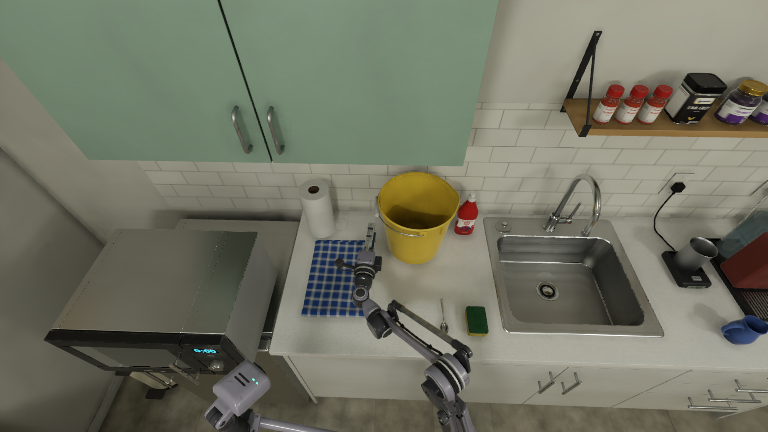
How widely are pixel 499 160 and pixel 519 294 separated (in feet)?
1.885

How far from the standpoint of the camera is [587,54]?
0.991 meters

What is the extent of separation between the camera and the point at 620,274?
4.467 feet

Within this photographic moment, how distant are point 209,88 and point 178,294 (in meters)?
0.621

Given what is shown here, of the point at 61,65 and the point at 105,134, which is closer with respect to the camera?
the point at 61,65

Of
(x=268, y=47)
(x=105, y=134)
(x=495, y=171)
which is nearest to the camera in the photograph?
(x=268, y=47)

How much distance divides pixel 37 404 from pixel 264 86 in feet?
5.885

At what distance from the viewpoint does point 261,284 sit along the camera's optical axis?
4.037ft

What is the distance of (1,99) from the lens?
1.179 metres

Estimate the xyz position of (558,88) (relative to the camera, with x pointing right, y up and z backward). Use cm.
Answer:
(53.2, 38.9, -107.7)

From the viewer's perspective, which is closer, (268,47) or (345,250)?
(268,47)

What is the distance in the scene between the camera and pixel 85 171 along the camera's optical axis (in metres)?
1.426

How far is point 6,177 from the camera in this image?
1.366 m

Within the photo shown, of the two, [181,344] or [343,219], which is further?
[343,219]

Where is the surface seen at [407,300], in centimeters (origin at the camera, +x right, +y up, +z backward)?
(8.5, -30.5, -127.4)

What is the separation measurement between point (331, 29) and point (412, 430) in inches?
72.96

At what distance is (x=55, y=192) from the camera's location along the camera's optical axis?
1532 mm

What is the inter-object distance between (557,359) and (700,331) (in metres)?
0.517

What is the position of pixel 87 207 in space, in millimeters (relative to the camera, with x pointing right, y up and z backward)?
(-1346, 39, -1603)

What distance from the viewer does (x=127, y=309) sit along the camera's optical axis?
101.3 centimetres

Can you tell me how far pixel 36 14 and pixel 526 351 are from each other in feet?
4.823

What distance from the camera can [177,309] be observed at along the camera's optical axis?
1011mm

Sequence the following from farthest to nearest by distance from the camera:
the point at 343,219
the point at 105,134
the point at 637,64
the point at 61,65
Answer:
the point at 343,219
the point at 637,64
the point at 105,134
the point at 61,65
